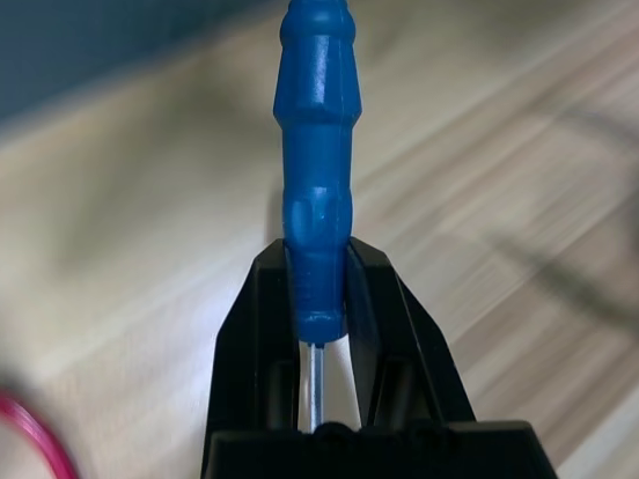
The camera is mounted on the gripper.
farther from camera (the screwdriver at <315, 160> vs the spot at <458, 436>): the screwdriver at <315, 160>
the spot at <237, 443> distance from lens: 6 centimetres
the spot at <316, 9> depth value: 11 centimetres
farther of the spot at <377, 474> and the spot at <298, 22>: the spot at <298, 22>
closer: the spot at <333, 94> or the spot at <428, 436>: the spot at <428, 436>
